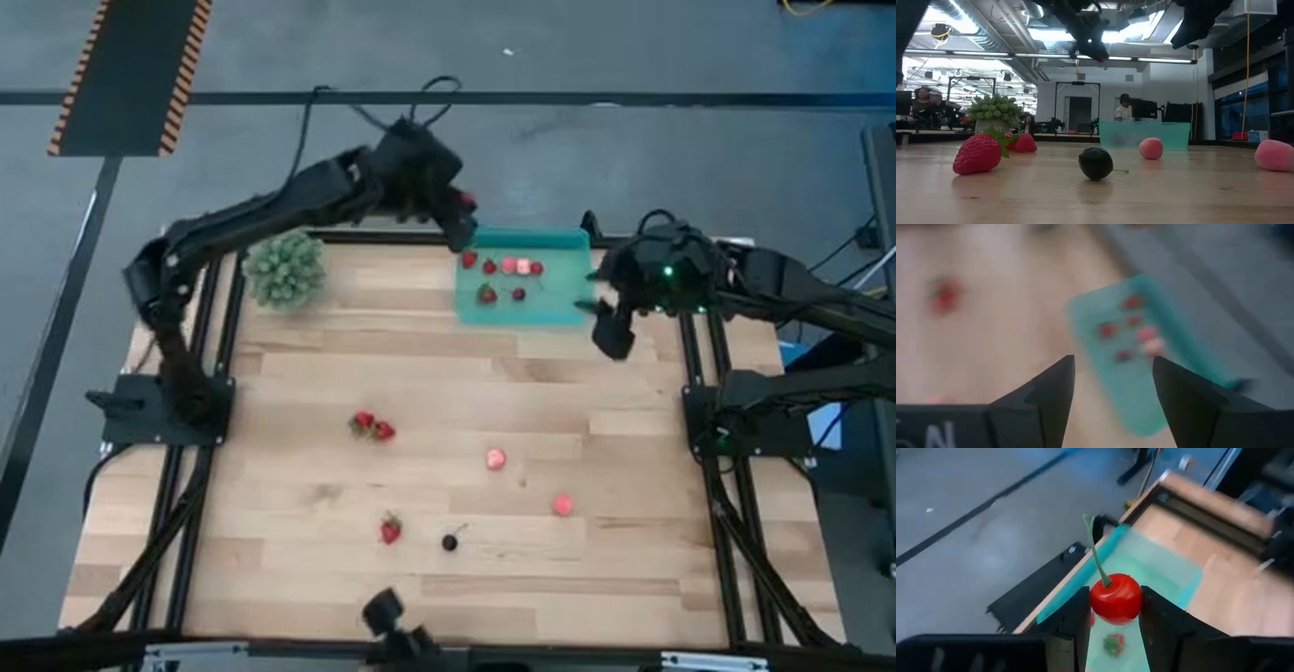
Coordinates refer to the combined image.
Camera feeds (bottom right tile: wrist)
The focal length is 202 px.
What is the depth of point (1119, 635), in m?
0.358
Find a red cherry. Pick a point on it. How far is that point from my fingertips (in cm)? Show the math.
Where the fingertips would meet: pixel (1115, 597), depth: about 11.0 cm
Red cherry: pixel (1115, 597), depth: about 8.9 cm
Ahead = object depth - fingertip depth = 8.9 - 11.0 = -2.1 cm
Right of the fingertips: about -0.2 cm
Down from the fingertips: about -0.3 cm
Distance = sqrt(ahead^2 + right^2 + down^2) = sqrt((-2.1)^2 + (-0.2)^2 + (-0.3)^2) = 2.1 cm
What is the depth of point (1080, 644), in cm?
7.1
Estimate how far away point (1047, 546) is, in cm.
148.9
